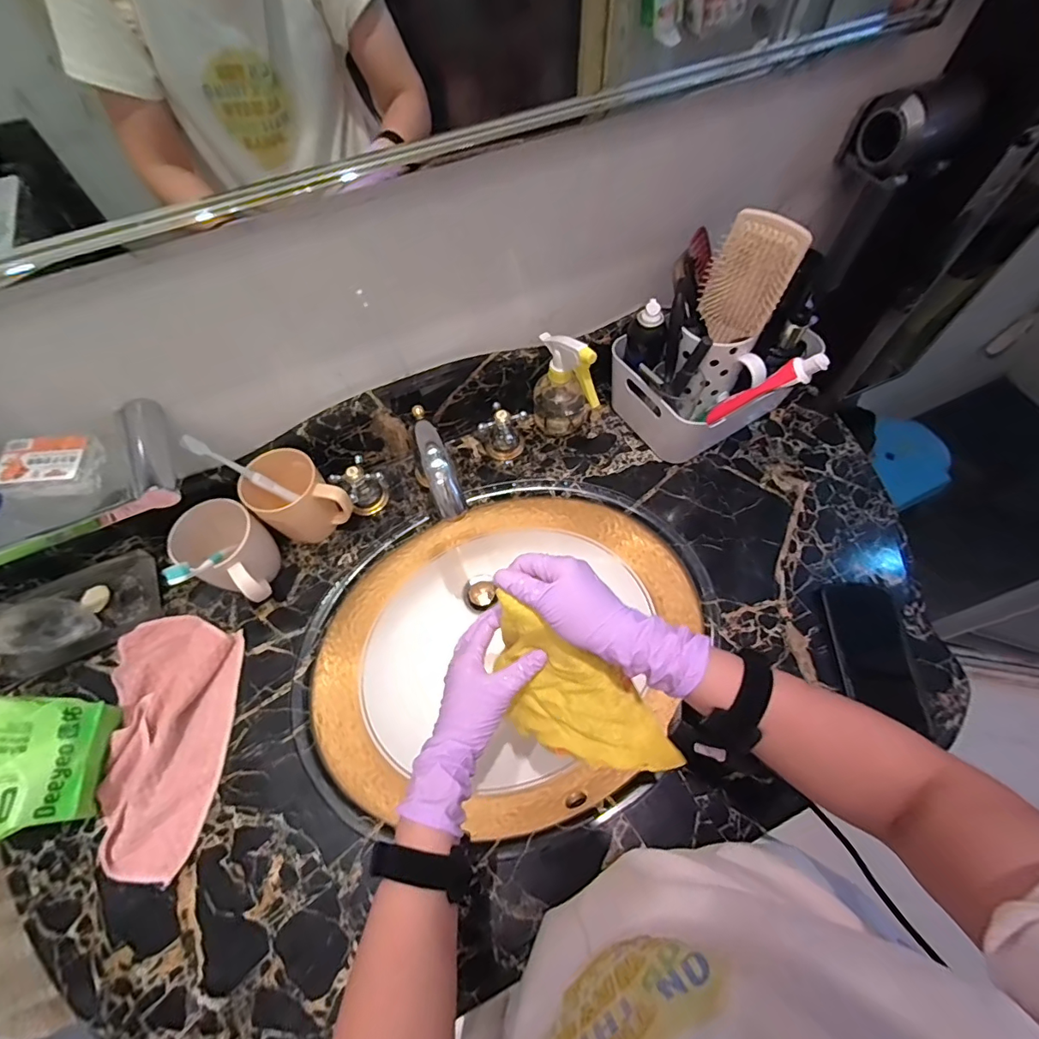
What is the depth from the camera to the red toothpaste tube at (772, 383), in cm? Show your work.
Edge pixels: (708, 413), (829, 359)
True size parallel to the image plane ≈ 15.2 cm
Apparent size = sqrt((829 - 708)^2 + (413 - 359)^2) = 133 px
Focal length ≈ 490 px
Distance from the camera = focal length * true size / apparent size = 490 * 15.2 / 133 = 56.0 cm
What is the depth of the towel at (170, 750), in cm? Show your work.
Edge pixels: (185, 615), (145, 885)
True size parallel to the image plane ≈ 28.5 cm
Apparent size = sqrt((185 - 145)^2 + (885 - 615)^2) = 273 px
Distance from the camera = focal length * true size / apparent size = 490 * 28.5 / 273 = 51.2 cm
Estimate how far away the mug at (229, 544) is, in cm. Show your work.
Edge pixels: (166, 550), (279, 550)
True size parallel to the image plane ≈ 13.1 cm
Apparent size = 279 - 166 = 113 px
Distance from the camera = focal length * true size / apparent size = 490 * 13.1 / 113 = 56.8 cm
